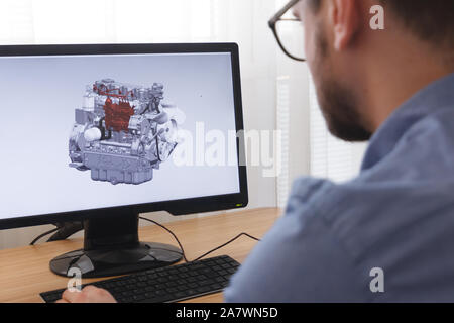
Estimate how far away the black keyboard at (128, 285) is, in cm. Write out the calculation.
Edges: (46, 302), (239, 264)
Real size ≈ 33.9 cm
Size in the image = √((239 - 46)² + (302 - 264)²) = 197 px
Focal length ≈ 530 px
Depth = focal length · real size / size in the image = 530 · 33.9 / 197 = 91.2 cm
